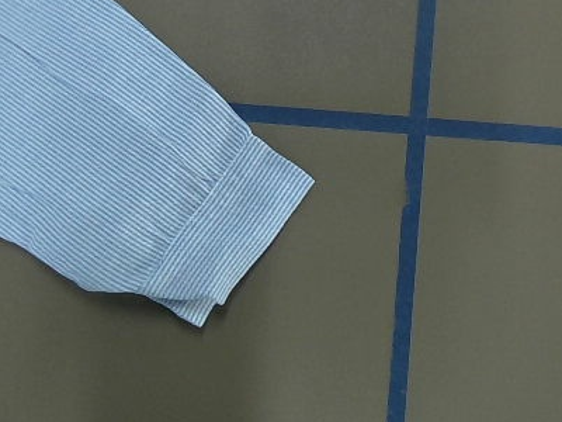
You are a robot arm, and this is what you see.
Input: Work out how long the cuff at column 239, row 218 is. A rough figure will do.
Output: 10 cm.
